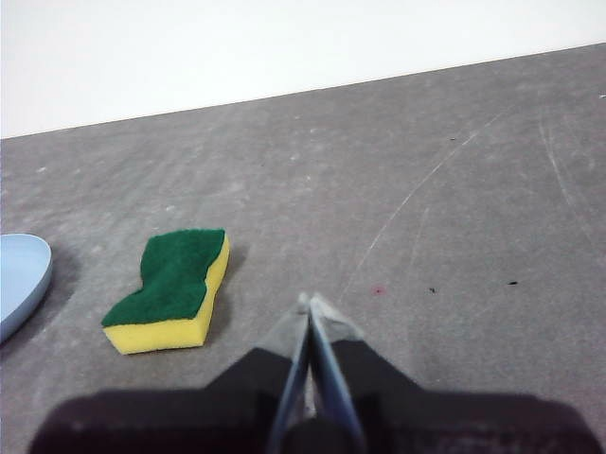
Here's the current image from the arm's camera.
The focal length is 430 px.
- If you measured from the camera, would the spot at pixel (x=213, y=323) or the spot at pixel (x=558, y=176) be closer?
[A] the spot at pixel (x=213, y=323)
[B] the spot at pixel (x=558, y=176)
- [A] the spot at pixel (x=213, y=323)
- What's the camera depth reading for the spot at pixel (x=421, y=176)?
[A] 293 mm
[B] 431 mm
- [B] 431 mm
- What is the depth value of the spot at pixel (x=475, y=112)?
[A] 1164 mm
[B] 542 mm
- [B] 542 mm
- Which of the spot at pixel (x=260, y=295) and the spot at pixel (x=13, y=96) is at the greater distance from the camera?
[A] the spot at pixel (x=260, y=295)
[B] the spot at pixel (x=13, y=96)
- [B] the spot at pixel (x=13, y=96)
- How far is the spot at pixel (x=202, y=306) from where the picture was taken?
[A] 104 mm
[B] 204 mm
[C] 286 mm
[D] 146 mm
- [C] 286 mm
- Compute the norm of the vector from the spot at pixel (x=213, y=323) to the spot at pixel (x=202, y=306).
[A] 29 mm
[B] 16 mm
- [A] 29 mm
